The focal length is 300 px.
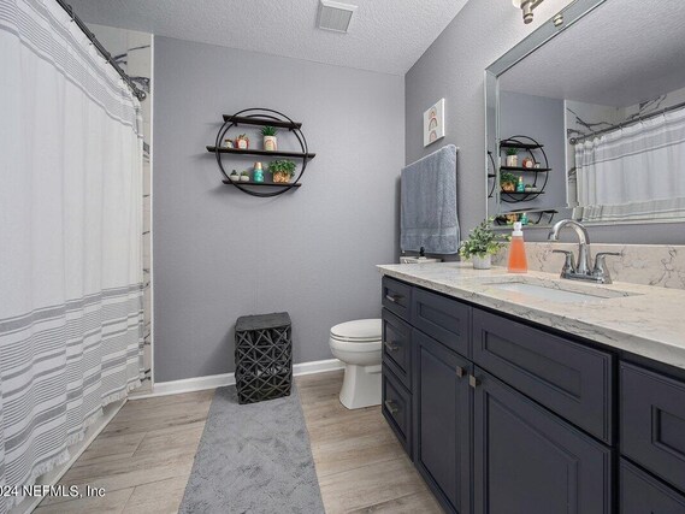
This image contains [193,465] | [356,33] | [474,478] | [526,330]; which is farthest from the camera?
[356,33]

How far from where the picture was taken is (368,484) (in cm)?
123

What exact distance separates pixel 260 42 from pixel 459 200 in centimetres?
169

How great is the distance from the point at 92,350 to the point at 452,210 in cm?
193

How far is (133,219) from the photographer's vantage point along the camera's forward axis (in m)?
1.82

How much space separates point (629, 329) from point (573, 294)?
58cm

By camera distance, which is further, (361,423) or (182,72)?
(182,72)

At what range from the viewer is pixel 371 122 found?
7.82 feet

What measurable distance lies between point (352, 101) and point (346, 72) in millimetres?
217

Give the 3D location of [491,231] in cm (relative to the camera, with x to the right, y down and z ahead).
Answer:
(75, -13, 147)

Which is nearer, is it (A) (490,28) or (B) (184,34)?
(A) (490,28)

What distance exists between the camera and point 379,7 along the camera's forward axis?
1.72 meters

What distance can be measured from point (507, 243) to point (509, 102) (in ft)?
2.23

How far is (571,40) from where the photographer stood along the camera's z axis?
1.13m

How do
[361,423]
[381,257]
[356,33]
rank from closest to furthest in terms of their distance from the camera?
[361,423] < [356,33] < [381,257]

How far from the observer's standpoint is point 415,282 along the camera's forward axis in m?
1.17

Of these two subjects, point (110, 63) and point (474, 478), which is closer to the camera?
point (474, 478)

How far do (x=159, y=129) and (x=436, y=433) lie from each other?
232 centimetres

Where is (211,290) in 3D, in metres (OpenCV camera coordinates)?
(-0.89, 0.23, 2.15)

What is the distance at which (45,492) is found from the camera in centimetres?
124

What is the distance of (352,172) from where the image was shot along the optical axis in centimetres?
234

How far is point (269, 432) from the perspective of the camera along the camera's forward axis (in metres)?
1.58

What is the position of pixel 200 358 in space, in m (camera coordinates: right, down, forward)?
(-0.96, 0.69, 2.13)
